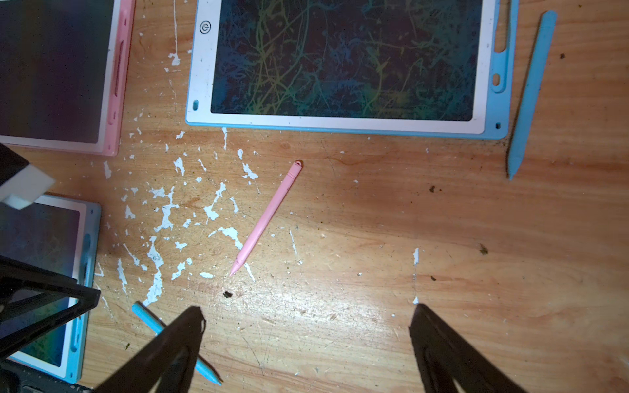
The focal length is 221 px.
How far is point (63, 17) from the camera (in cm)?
27.2
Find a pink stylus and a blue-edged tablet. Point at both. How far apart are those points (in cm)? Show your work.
Pink stylus: at (265, 220), depth ≈ 20.5 cm
Blue-edged tablet: at (339, 62), depth ≈ 19.6 cm
Gap in the image plane ≈ 14.8 cm
Depth gap = 20.5 - 19.6 = 0.9 cm
Total distance = √(gap in the image plane² + depth gap²) = √(14.8² + 0.9²) = 14.8 cm
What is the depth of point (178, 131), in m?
0.233
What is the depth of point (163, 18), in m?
0.243
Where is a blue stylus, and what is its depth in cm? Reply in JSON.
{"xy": [146, 315], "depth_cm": 23.0}
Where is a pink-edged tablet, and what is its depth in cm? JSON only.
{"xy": [51, 68], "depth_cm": 27.3}
